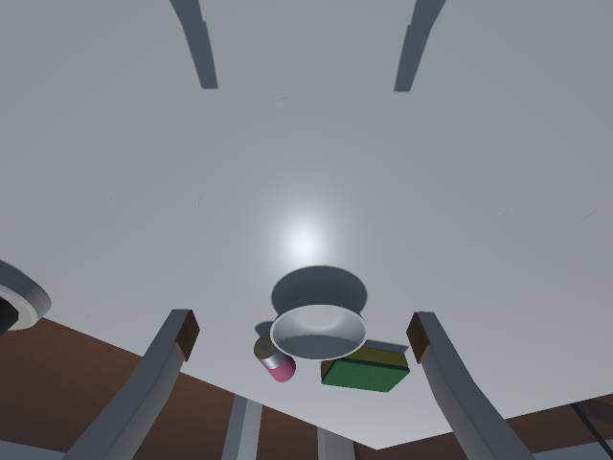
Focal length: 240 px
In the real scene, the sponge at (366,370) and the bowl at (319,329) are separated by 86 mm, point to point.
The battery at (274,358) and point (76,299) sit about 229 mm from each other.
The camera depth at the bowl at (319,329) is 293 mm.
Point (307,327) lies at a distance from point (556,307) of about 284 mm.
Measured from the camera, the battery at (274,358) is 282 mm away.
From the viewpoint of this photo, the sponge at (366,370) is 309 mm away.
